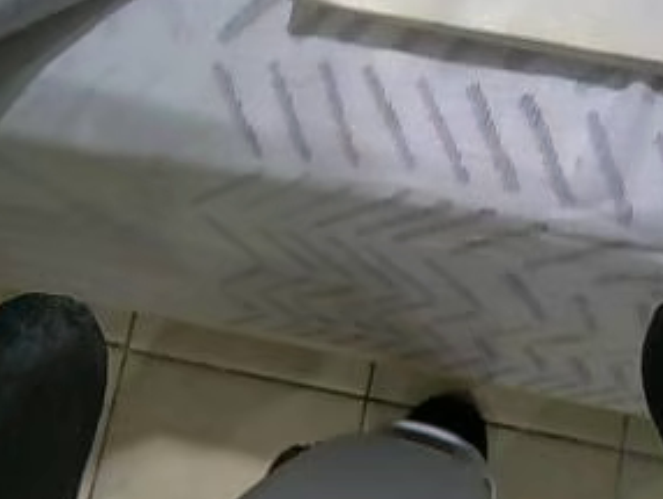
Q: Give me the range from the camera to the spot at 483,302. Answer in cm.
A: about 33.0cm
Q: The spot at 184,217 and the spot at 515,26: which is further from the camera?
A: the spot at 184,217
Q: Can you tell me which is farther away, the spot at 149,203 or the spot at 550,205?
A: the spot at 149,203
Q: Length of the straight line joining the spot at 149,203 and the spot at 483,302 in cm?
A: about 12.1cm
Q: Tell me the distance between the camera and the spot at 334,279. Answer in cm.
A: about 34.4cm
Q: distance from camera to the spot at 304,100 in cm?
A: about 27.0cm
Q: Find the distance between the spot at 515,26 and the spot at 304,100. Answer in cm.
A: about 6.2cm
